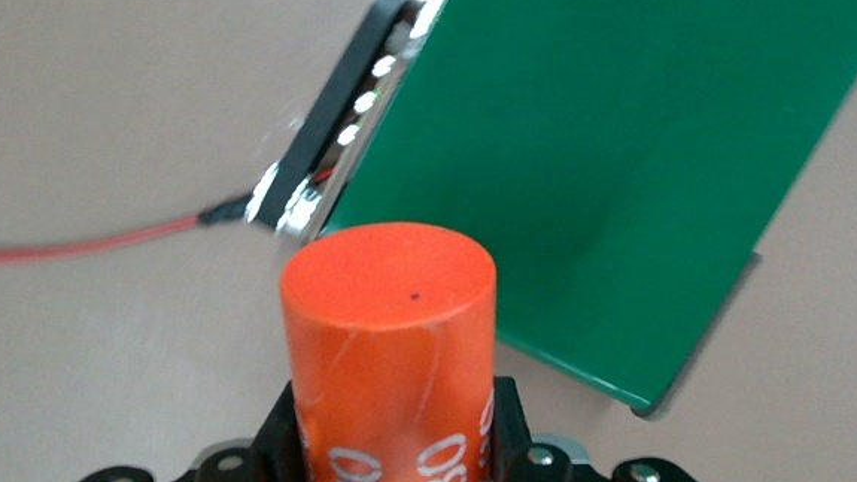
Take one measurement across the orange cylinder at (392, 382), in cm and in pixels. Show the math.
Physical span ≈ 4.1 cm
Endpoints: (292, 382), (492, 382)
Span in the image = 492 − 292 = 200 px
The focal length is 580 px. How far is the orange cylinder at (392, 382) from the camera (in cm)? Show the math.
Distance = focal length × physical span ÷ span in the image = 580 × 4.1 ÷ 200 = 11.9 cm
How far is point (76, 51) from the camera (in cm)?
26.5
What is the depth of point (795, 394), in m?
0.307
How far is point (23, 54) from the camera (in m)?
0.264
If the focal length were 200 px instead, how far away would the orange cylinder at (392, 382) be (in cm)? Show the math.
Distance = focal length × physical span ÷ span in the image = 200 × 4.1 ÷ 200 = 4.1 cm
